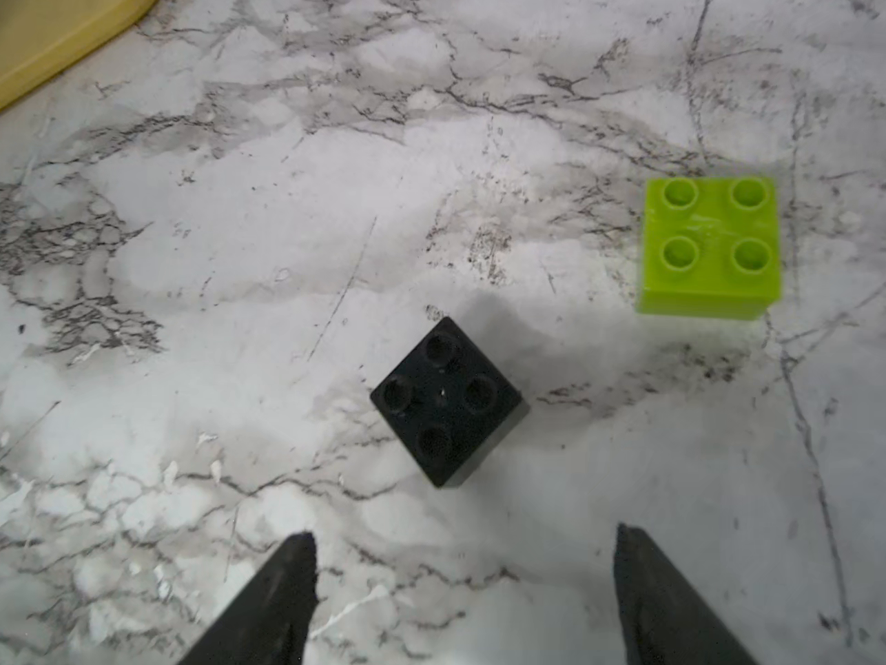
Input: Shift needed to aim at the lime lego brick near (709, 220), excluding any forward motion?
[A] left: 6.4 cm, then down: 5.1 cm
[B] right: 6.4 cm, then down: 5.1 cm
[C] left: 6.4 cm, then up: 5.1 cm
[D] right: 6.4 cm, then up: 5.1 cm
Output: D
Input: Shift needed to aim at the square black brick near (452, 406), excluding any forward motion in centimetres?
Output: Left: 0.3 cm, then up: 0.8 cm.
Input: In the approach direction, what's the distance between the fingertips and the square black brick near (452, 406)?
[A] 2.0 cm
[B] 3.7 cm
Output: B
